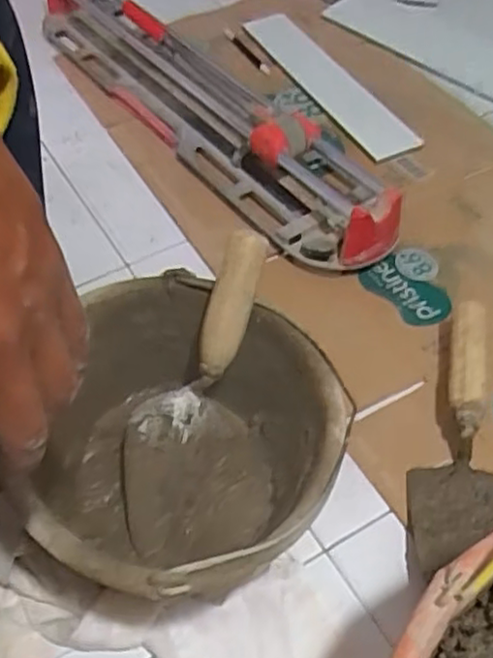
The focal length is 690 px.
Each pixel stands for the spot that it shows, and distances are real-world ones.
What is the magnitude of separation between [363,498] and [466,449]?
0.102 meters

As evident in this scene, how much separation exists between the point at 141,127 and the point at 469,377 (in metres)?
0.591

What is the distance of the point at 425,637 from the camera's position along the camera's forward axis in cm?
34.9

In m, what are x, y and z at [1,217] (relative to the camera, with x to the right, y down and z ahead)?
(-0.090, -0.041, 0.254)

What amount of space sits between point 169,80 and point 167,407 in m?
0.584

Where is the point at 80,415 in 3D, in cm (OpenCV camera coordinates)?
(-13.9, 7.3, 57.6)

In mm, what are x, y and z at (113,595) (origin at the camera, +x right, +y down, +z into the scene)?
(-102, 206, 526)

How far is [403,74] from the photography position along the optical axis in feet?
3.437

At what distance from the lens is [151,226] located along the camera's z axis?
0.846 meters

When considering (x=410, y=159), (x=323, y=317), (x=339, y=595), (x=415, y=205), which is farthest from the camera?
(x=410, y=159)

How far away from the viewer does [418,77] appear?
105.1 cm

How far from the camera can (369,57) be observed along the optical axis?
107.2 cm

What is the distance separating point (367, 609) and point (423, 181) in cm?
53.5

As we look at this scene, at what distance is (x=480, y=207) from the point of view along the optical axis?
82.1cm

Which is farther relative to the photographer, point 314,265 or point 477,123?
point 477,123

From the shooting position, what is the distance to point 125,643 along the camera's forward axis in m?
0.520

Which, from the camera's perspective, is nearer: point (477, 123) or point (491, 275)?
point (491, 275)

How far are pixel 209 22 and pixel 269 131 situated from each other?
1.286ft

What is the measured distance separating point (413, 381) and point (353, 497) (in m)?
0.148

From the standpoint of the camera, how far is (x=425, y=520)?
1.880 feet

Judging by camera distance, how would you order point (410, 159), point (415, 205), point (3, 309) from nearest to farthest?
point (3, 309)
point (415, 205)
point (410, 159)

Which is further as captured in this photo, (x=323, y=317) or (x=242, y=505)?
(x=323, y=317)

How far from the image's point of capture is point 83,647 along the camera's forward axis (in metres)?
0.525
